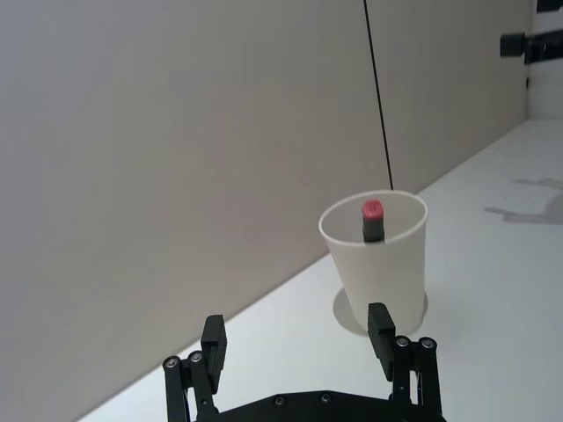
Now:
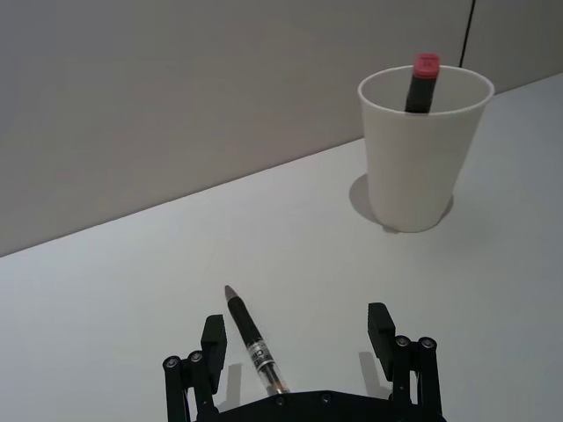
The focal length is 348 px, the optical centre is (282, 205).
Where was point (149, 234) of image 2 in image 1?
[149, 408]
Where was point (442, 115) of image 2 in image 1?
[397, 239]
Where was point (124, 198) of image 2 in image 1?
[116, 374]
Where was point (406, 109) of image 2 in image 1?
[365, 240]
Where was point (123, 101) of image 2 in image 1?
[108, 281]
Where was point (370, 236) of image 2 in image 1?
[366, 351]
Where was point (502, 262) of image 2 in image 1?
[488, 345]
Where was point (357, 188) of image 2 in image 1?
[339, 303]
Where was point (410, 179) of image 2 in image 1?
[385, 293]
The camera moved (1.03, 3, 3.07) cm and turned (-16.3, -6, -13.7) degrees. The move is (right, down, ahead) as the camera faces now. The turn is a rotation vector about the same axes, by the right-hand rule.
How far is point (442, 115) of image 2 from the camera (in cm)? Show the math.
Same point in image 1: (397, 239)
Lens distortion: small
With the camera's turn undone = (397, 239) rotated by (16.3, 6, 13.7) degrees = (439, 172)
Shift in y = 172 - 115 = 57 px
Pixels from centre = 172 - 205 = -33 px
Depth = (focal length * move down - pixels from centre * move ahead) / shift = (348 * 3 - (-33) * 3.07) / 57 = (1044 - (-101.31)) / 57 = 1145.31 / 57 = 20.1 cm
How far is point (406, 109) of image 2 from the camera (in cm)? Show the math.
Same point in image 1: (365, 240)
Lens distortion: small
With the camera's turn undone = (365, 240) rotated by (16.3, 6, 13.7) degrees = (406, 165)
Shift in y = 165 - 109 = 56 px
Pixels from centre = 165 - 205 = -40 px
Depth = (focal length * move down - pixels from centre * move ahead) / shift = (348 * 3 - (-40) * 3.07) / 56 = (1044 - (-122.8)) / 56 = 1166.8 / 56 = 20.8 cm
